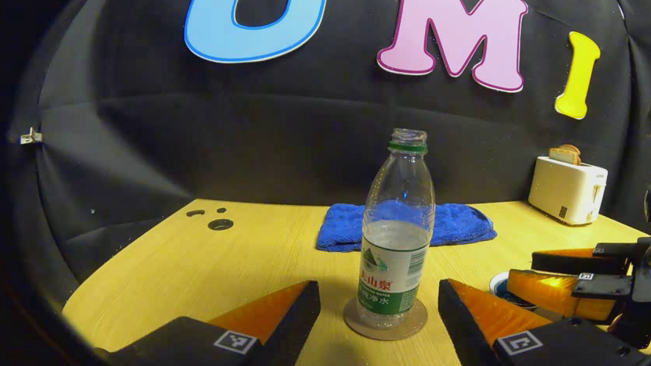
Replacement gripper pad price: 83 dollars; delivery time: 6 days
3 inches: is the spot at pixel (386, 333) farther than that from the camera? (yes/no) Yes
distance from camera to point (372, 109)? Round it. Approx. 18 inches
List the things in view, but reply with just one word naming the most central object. Bottle
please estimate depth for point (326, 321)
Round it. Approx. 9 inches
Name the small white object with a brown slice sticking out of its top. It is a toaster, with a slice of bread in it.
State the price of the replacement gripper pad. 83 dollars
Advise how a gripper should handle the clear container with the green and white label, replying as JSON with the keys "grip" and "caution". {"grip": "Close gently around the sides and keep it upright", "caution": "It has no cap, so tilting may spill liquid and squeezing may crush it"}
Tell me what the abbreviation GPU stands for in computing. Graphics processing unit
